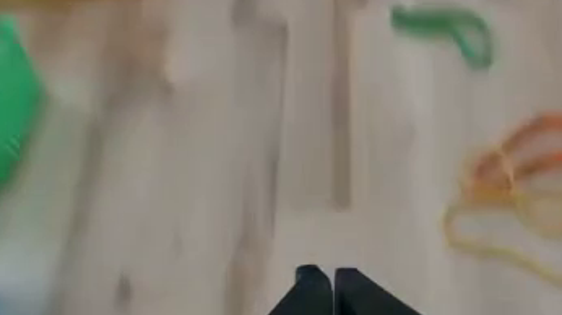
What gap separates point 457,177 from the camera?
28.2cm

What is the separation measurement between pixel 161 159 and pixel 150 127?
3.0 cm

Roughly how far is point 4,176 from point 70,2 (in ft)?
0.578

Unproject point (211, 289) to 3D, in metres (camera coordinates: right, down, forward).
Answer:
(-0.037, 0.071, 0.278)

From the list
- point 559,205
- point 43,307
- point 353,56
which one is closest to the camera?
point 559,205

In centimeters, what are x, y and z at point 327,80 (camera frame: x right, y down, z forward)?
(3.0, -4.9, 34.1)

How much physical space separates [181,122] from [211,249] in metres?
0.098

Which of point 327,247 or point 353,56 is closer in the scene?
point 327,247

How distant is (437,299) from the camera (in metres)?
0.248

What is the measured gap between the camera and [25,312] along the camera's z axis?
296mm

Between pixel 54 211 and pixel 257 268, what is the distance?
14.4 cm

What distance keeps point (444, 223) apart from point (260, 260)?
98 millimetres

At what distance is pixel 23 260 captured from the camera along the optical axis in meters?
0.317

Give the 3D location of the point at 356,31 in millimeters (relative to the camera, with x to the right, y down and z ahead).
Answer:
(51, -84, 359)

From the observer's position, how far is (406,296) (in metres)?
0.252

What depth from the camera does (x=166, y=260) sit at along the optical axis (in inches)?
11.57

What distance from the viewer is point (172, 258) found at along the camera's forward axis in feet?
0.963

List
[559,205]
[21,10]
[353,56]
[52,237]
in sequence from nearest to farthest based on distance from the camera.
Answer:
[559,205], [52,237], [353,56], [21,10]

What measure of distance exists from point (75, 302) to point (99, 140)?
0.114 m

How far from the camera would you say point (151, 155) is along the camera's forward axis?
0.340 meters

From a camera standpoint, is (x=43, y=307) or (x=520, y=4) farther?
(x=520, y=4)

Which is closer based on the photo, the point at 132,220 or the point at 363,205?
the point at 363,205

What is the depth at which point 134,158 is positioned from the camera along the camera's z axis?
1.123 ft
